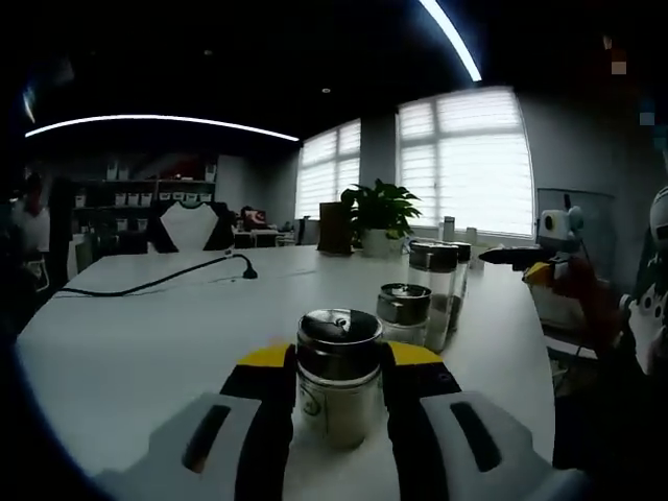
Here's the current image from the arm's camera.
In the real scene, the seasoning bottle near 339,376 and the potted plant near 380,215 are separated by 93 cm, point to point.
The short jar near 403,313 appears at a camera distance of 15 cm.
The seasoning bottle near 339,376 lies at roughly 10 cm from the camera.
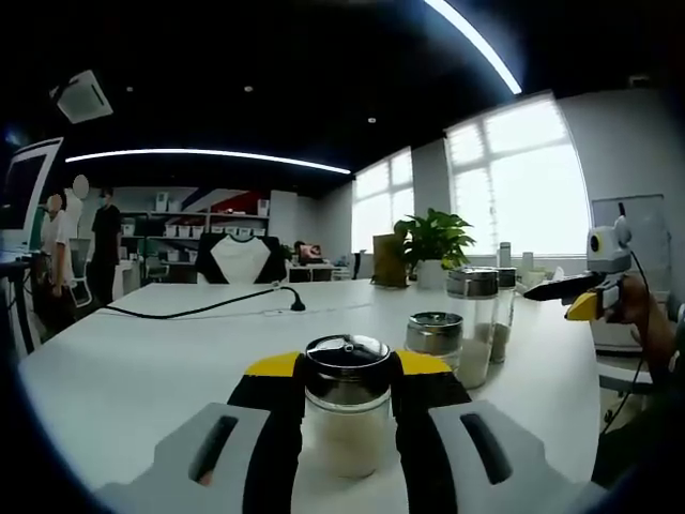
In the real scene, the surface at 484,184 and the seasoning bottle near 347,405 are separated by 275 cm, point to point.
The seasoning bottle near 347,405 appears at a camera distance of 9 cm.
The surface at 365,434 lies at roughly 10 cm from the camera.
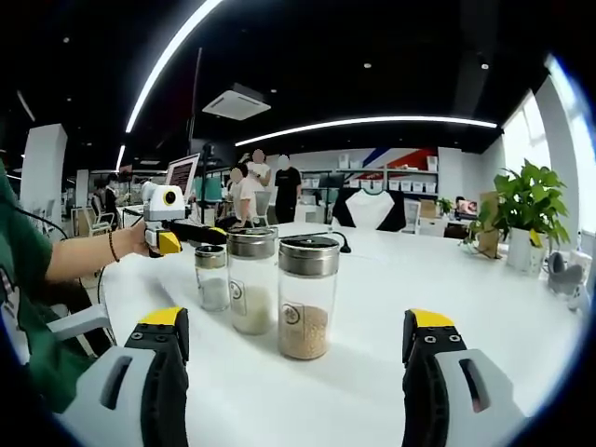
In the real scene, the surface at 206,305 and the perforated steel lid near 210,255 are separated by 8 cm, point to point.
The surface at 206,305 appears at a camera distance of 24 cm.
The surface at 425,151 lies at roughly 392 cm from the camera.
